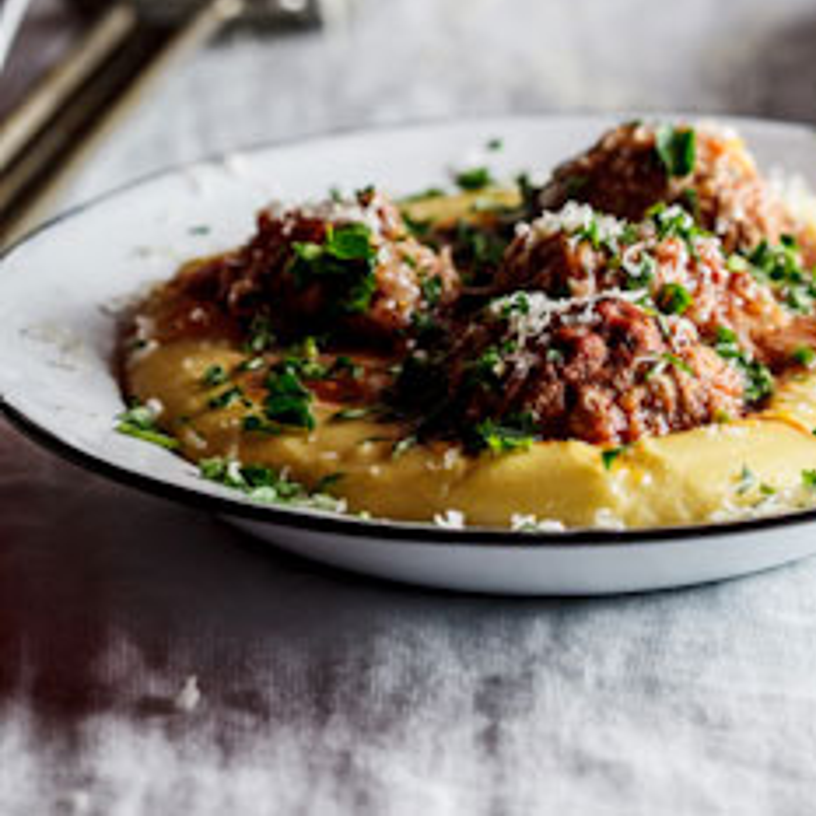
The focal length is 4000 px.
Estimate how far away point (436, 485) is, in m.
0.655
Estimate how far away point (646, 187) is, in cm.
73.3
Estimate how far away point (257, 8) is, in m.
0.975
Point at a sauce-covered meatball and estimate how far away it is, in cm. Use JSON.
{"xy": [590, 372], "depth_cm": 67.1}
